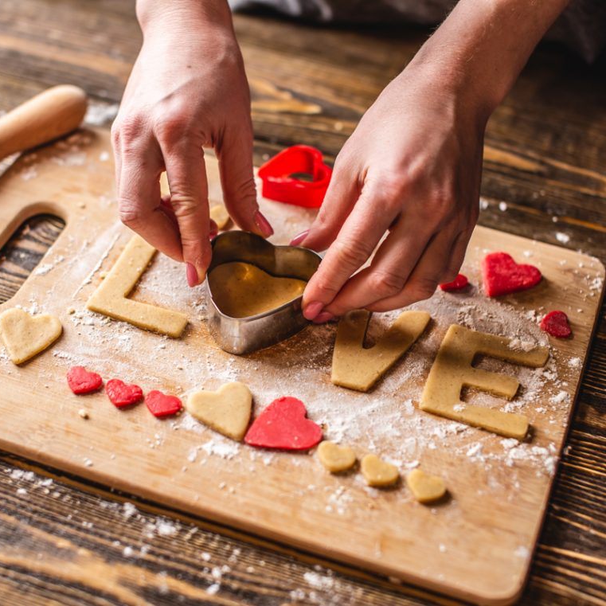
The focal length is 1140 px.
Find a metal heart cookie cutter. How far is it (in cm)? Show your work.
Position in the image: (272, 266)
Opposite edges: (246, 353), (267, 241)
Apparent span = √((267 − 246)² + (353 − 241)²) = 114 px
True span ≈ 6.6 cm
Depth = focal length × true span / apparent span = 1140 × 6.6 / 114 = 66.0 cm
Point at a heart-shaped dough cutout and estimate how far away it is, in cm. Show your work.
Position in the image: (251, 289)
Opposite edges: (210, 287), (303, 293)
Apparent span = √((303 − 210)² + (293 − 287)²) = 93 px
True span ≈ 5.6 cm
Depth = focal length × true span / apparent span = 1140 × 5.6 / 93 = 68.6 cm
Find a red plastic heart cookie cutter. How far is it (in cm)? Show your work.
Position in the image: (290, 182)
Opposite edges: (258, 176), (329, 177)
Apparent span = √((329 − 258)² + (177 − 176)²) = 71 px
True span ≈ 4.7 cm
Depth = focal length × true span / apparent span = 1140 × 4.7 / 71 = 75.5 cm
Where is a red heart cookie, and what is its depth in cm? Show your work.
Position in the image: (284, 427)
Opposite edges: (247, 430), (319, 425)
Apparent span = √((319 − 247)² + (430 − 425)²) = 72 px
True span ≈ 3.9 cm
Depth = focal length × true span / apparent span = 1140 × 3.9 / 72 = 61.8 cm
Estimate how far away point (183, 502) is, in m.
0.600
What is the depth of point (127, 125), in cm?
63.3
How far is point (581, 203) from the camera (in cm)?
78.3
